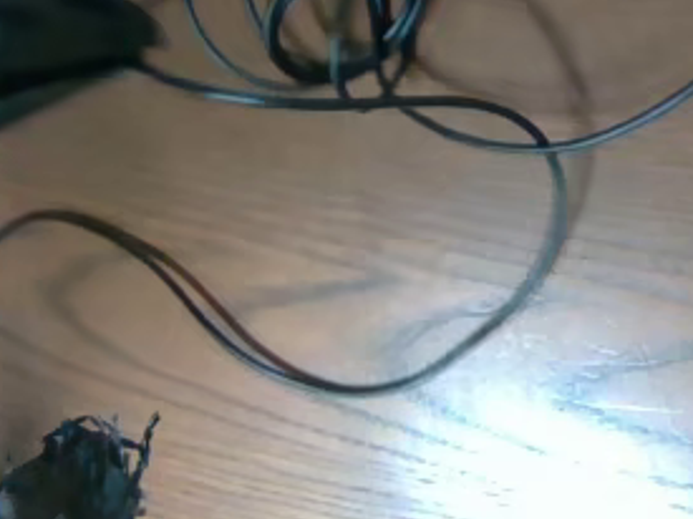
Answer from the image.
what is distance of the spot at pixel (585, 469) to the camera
39.1 centimeters
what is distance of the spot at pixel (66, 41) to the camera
28.0 centimeters
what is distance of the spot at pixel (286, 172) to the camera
44.7 centimeters
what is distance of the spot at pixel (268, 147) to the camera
45.0 centimeters
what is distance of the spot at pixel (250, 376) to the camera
46.6 centimeters
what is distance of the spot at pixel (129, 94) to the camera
48.4 centimeters
